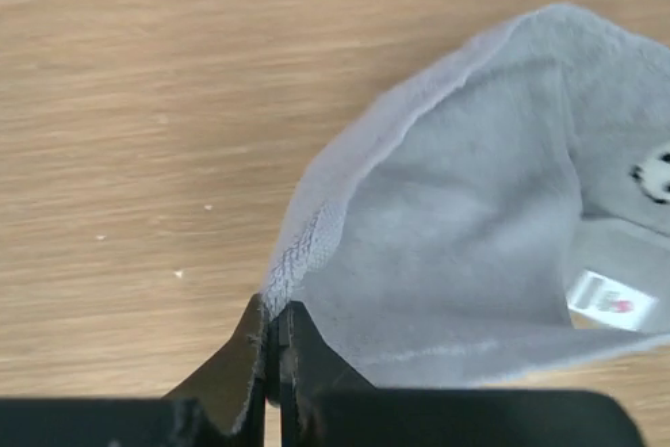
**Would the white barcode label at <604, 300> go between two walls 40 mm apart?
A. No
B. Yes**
B. Yes

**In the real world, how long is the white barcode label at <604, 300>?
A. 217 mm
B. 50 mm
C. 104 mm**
B. 50 mm

